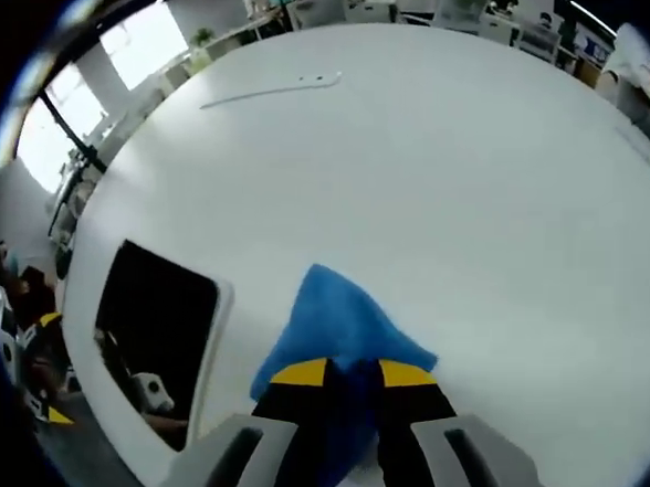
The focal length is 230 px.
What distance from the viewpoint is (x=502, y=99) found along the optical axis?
0.214 meters

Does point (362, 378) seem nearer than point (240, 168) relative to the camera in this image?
Yes

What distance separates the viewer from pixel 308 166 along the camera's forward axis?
20.5cm

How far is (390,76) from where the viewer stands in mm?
271

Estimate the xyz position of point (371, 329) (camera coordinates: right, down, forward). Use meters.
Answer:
(0.023, 0.043, 0.110)

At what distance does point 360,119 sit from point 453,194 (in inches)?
5.16

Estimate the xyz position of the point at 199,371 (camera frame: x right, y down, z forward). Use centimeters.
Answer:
(-9.4, 9.1, 13.4)

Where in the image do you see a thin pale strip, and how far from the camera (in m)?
(273, 91), 0.316 m

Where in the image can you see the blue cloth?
(339, 334)

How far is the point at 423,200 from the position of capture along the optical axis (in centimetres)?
16.3

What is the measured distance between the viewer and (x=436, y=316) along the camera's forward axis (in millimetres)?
125

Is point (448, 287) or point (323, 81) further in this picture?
point (323, 81)

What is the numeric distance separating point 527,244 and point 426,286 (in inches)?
3.71

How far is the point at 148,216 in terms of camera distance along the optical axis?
243 millimetres

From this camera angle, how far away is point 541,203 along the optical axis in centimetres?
13.7

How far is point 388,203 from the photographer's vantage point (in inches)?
6.63

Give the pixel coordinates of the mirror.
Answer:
(155, 317)

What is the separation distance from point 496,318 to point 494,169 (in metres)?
0.135

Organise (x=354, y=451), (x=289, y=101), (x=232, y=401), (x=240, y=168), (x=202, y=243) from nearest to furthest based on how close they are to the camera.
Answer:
(x=354, y=451)
(x=232, y=401)
(x=202, y=243)
(x=240, y=168)
(x=289, y=101)

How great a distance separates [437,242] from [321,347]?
0.334ft
